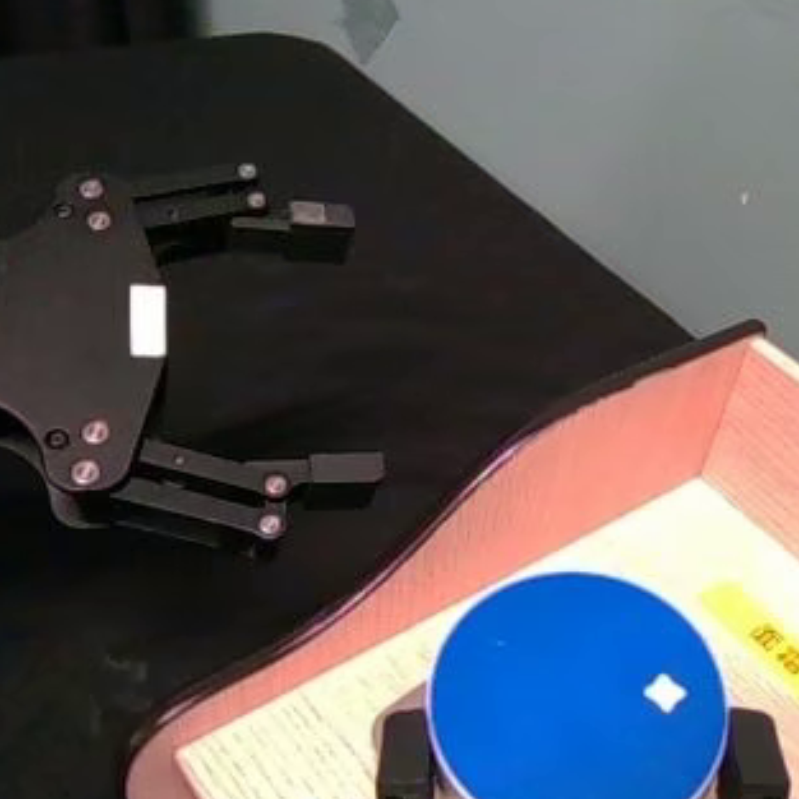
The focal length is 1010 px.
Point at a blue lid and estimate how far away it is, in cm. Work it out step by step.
Position in the image: (575, 698)
Edge pixels: (427, 707), (723, 707)
Span in the image = 723 - 427 = 296 px
Physical span: about 4.5 cm
Depth = focal length * physical span / span in the image = 1010 * 4.5 / 296 = 15.4 cm
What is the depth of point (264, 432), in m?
0.424
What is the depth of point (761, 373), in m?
0.280
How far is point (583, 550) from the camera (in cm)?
28.3
